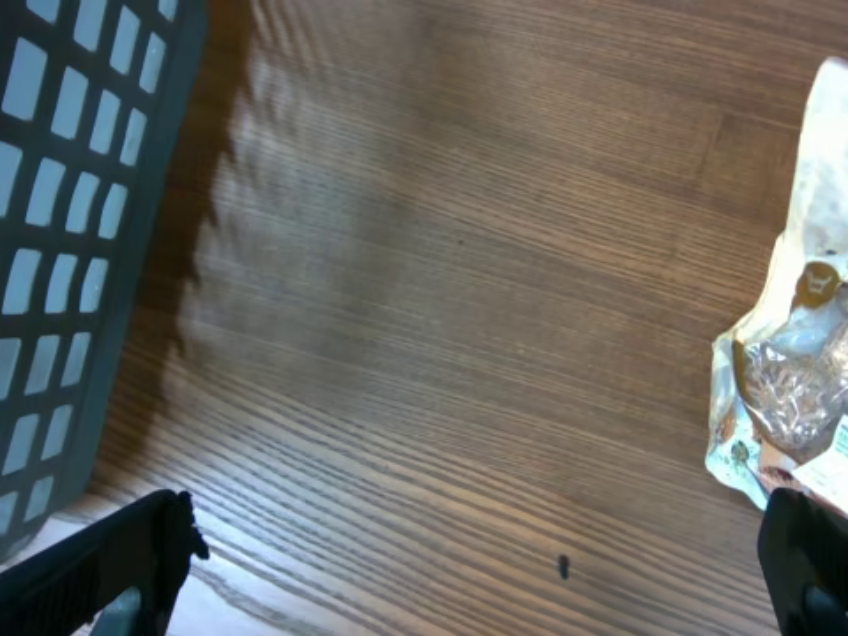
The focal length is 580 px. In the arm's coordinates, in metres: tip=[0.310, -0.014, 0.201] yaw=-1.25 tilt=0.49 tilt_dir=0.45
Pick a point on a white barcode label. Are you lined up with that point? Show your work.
White barcode label: at (847, 476)
Where the gripper would land: (503, 395)
Offset right in the image ≈ 0.170 m
Offset up in the image ≈ -0.035 m
Image right, in the arm's axes = (cos(yaw), sin(yaw)) = (cos(-1.25), sin(-1.25)) = (0.315, -0.949)
Image up, in the arm's axes = (-sin(yaw), cos(yaw)) = (0.949, 0.315)
Move = offset right × image right + offset up × image up = 0.170 × (0.315, -0.949) + (-0.035) × (0.949, 0.315) = (0.020, -0.172) m
Target = tip + move = (0.310, -0.014) + (0.020, -0.172) = (0.330, -0.186) m
Length of the move = √(0.020² + (-0.172)²) = 0.173 m
Lined up (within 0.02 m)? 0.173 ≥ 0.02, so no
